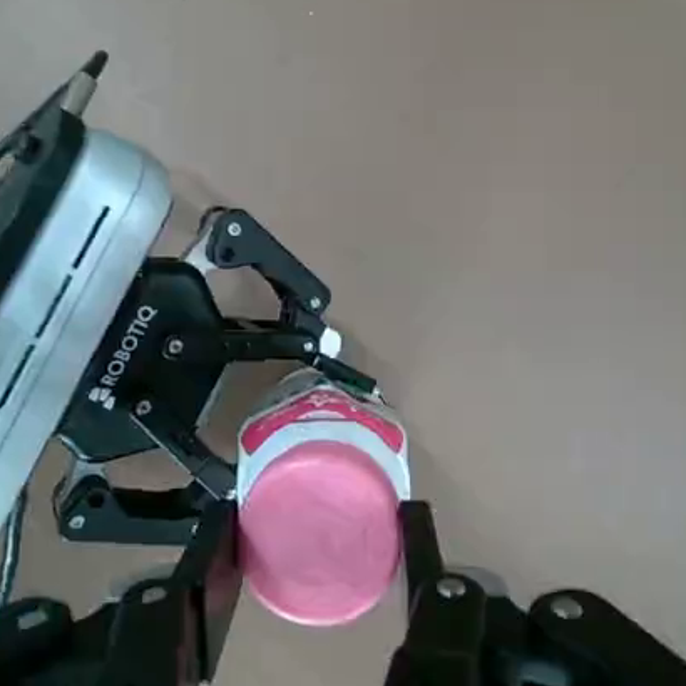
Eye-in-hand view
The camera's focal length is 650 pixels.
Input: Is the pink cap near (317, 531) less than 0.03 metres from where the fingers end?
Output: yes
